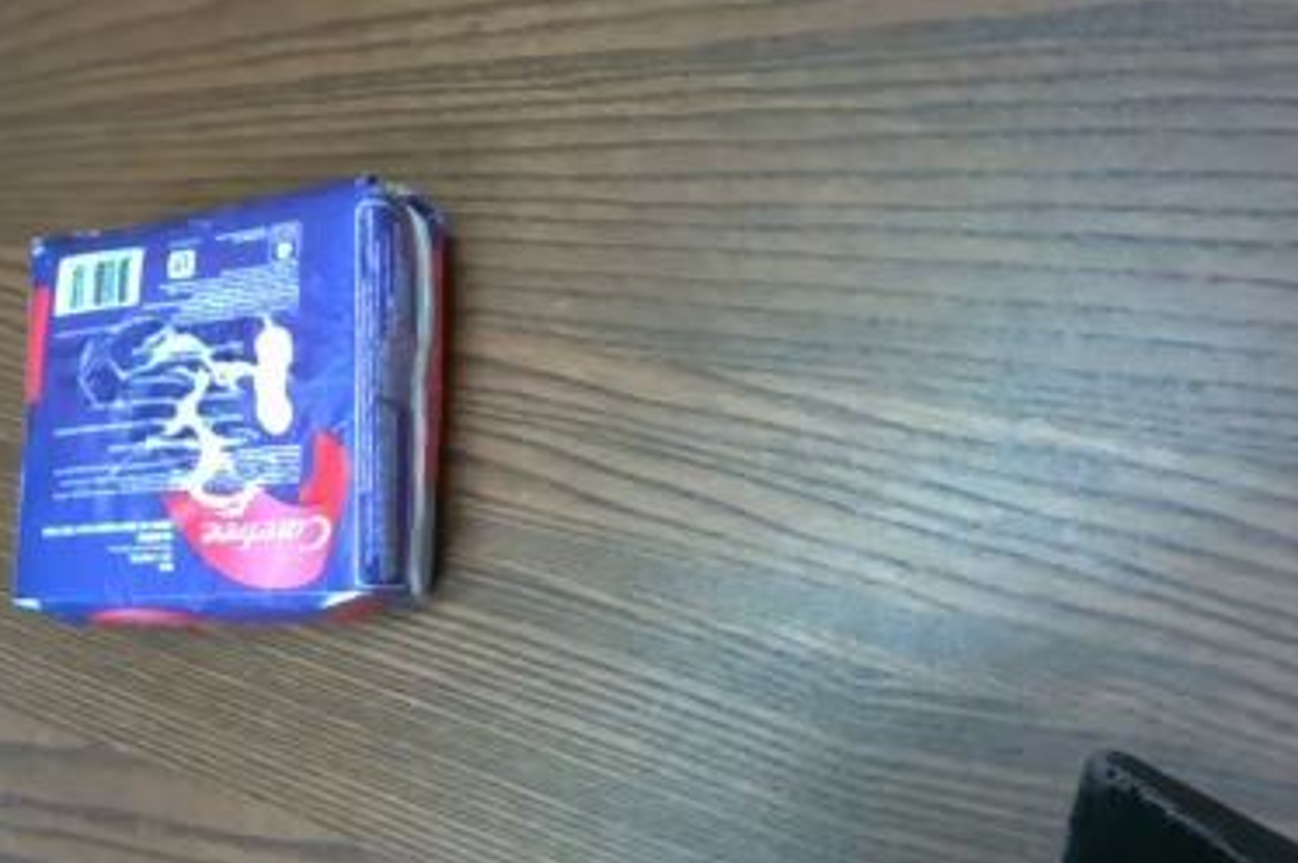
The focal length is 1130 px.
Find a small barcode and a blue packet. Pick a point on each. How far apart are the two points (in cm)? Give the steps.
Small barcode: pixel (99, 280), depth ≈ 34.4 cm
Blue packet: pixel (238, 321), depth ≈ 32.0 cm
Gap across the image ≈ 5.1 cm
Depth gap = 34.4 - 32.0 = 2.4 cm
Total distance = sqrt(gap across the image^2 + depth gap^2) = sqrt(5.1^2 + 2.4^2) = 5.6 cm
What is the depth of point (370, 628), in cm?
35.5
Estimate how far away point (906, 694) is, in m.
0.30
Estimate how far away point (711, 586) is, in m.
0.32
